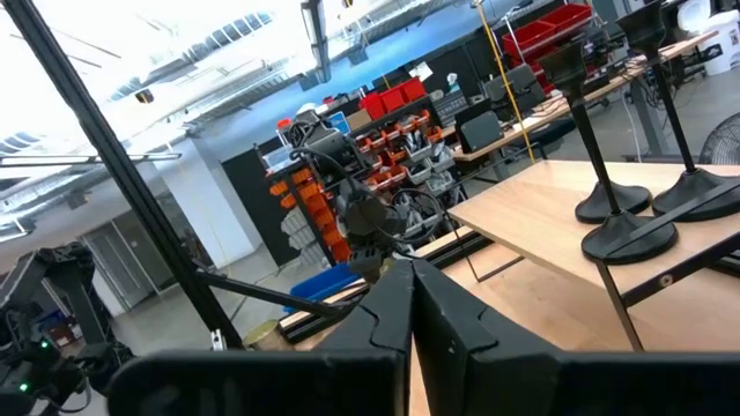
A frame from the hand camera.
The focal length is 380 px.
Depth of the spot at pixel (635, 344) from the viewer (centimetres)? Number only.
27.1
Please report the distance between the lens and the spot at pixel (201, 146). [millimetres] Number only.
4863
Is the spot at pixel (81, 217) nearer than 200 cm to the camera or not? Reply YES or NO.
NO
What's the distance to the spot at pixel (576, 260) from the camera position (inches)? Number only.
12.8
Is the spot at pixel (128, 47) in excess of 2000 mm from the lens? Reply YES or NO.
YES
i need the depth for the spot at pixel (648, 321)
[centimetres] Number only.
41.7
